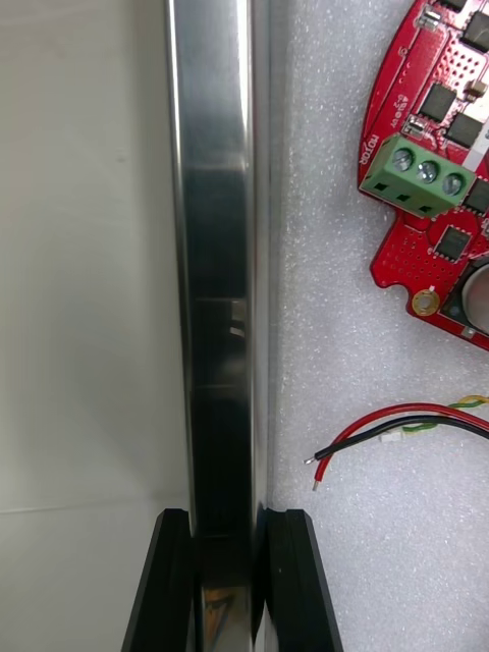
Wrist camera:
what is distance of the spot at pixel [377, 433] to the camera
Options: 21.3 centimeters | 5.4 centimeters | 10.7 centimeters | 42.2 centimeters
10.7 centimeters
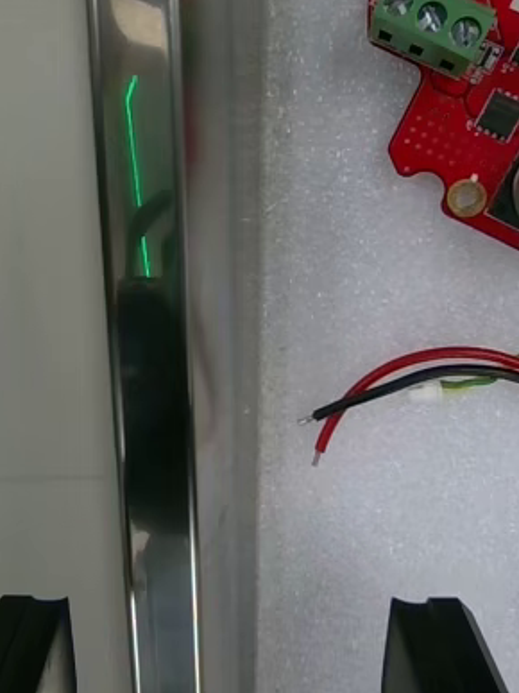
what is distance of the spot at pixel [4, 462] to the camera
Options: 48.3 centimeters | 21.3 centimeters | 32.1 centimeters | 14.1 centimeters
14.1 centimeters
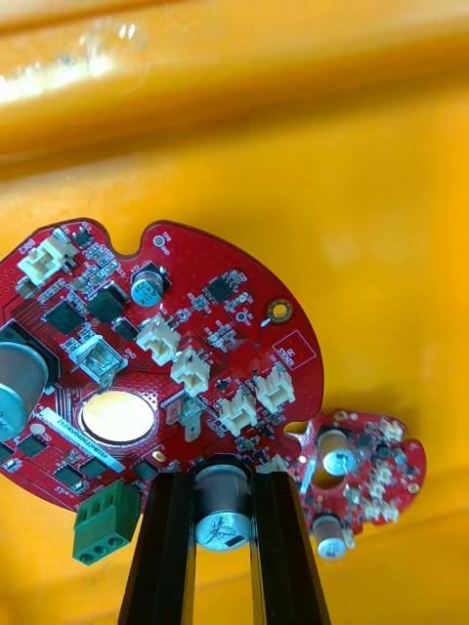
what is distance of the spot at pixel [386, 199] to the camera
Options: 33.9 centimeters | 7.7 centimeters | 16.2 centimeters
16.2 centimeters
